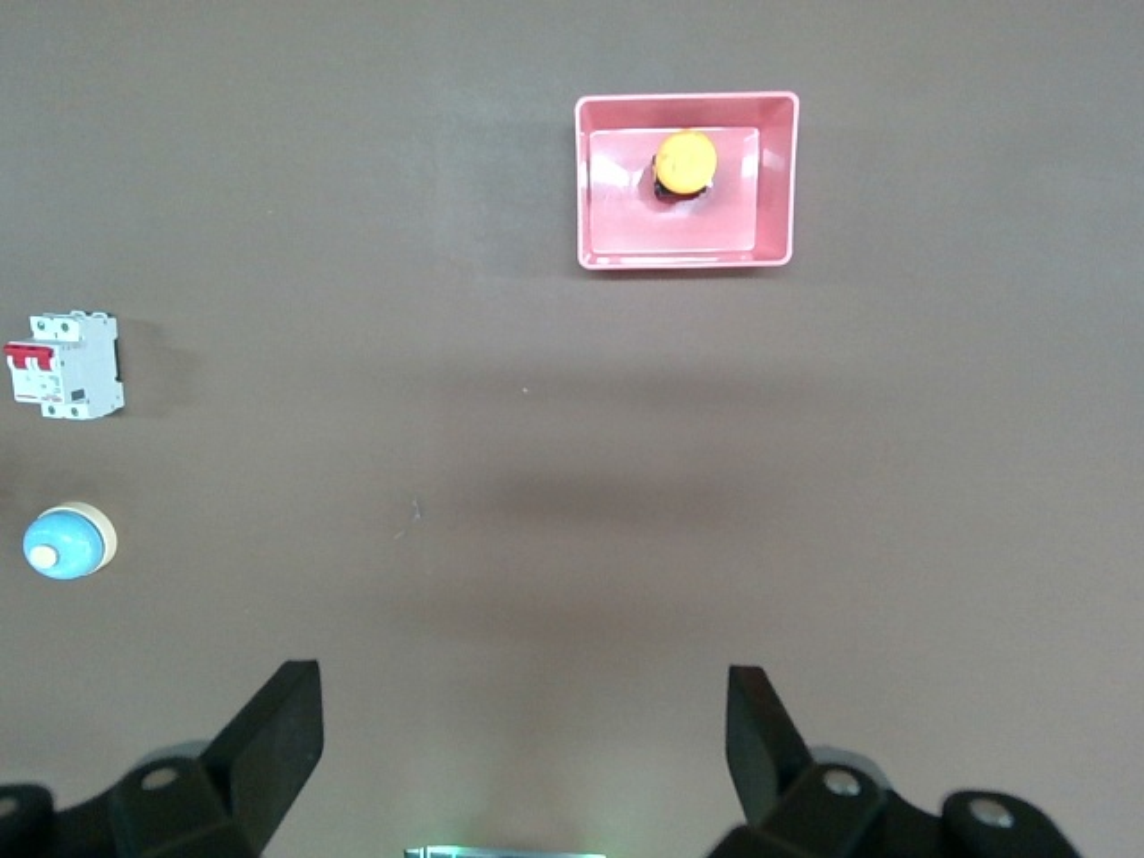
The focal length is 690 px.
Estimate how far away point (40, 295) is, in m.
0.55
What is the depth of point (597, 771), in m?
0.64
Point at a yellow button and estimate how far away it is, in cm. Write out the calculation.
Pixel: (685, 159)
Endpoints: (685, 131), (685, 193)
Apparent span = 193 - 131 = 62 px
Actual span ~ 3.8 cm
Depth = focal length * actual span / apparent span = 690 * 3.8 / 62 = 42.3 cm
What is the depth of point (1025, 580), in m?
0.59
